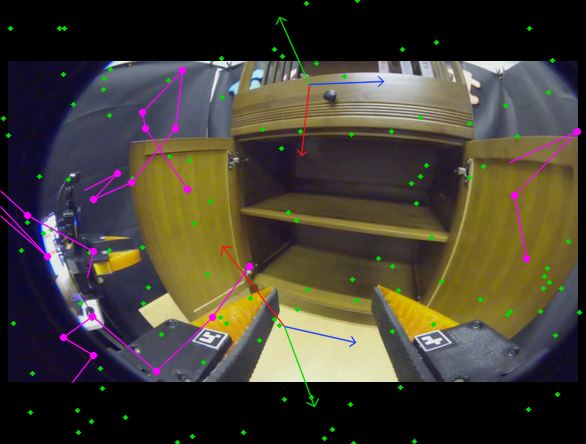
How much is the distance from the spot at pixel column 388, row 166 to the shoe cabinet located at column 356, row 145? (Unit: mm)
155 millimeters
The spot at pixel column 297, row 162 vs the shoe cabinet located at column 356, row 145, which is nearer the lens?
The shoe cabinet located at column 356, row 145
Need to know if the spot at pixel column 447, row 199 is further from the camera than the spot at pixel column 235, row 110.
No
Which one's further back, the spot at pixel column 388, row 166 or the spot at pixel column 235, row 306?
The spot at pixel column 388, row 166
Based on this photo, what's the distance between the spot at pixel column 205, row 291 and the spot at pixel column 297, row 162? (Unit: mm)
653 millimeters
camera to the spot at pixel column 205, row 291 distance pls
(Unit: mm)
481 millimeters
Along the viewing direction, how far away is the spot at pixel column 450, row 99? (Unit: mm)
196 millimeters
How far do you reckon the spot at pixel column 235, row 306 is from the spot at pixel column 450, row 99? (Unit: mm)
474 millimeters
